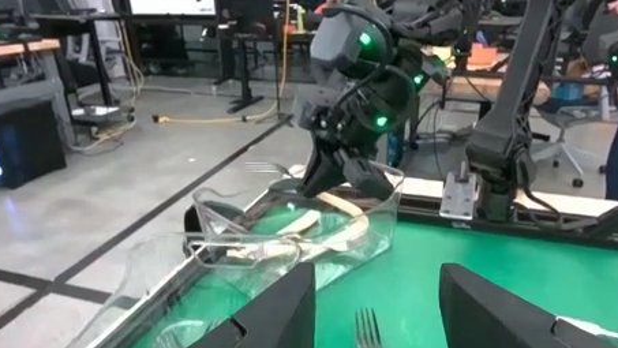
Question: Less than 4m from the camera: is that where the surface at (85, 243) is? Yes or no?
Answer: Yes

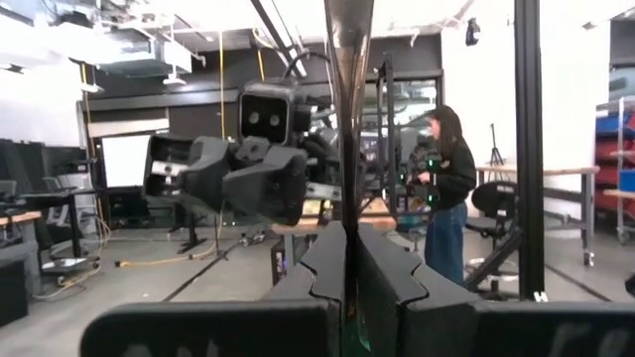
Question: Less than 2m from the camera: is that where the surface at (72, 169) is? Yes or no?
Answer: No

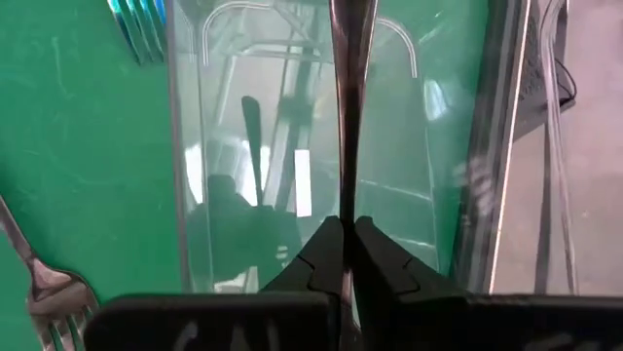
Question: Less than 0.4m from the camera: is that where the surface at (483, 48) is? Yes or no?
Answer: Yes

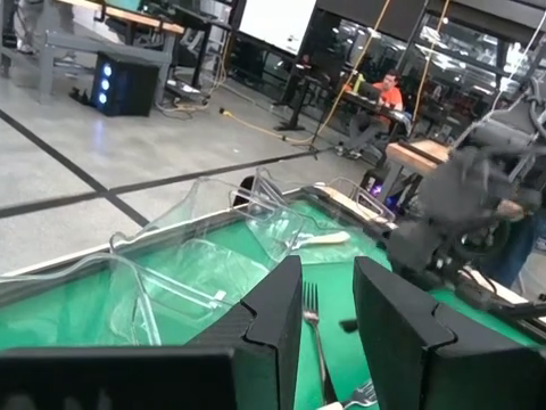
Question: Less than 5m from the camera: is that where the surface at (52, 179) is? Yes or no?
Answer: Yes

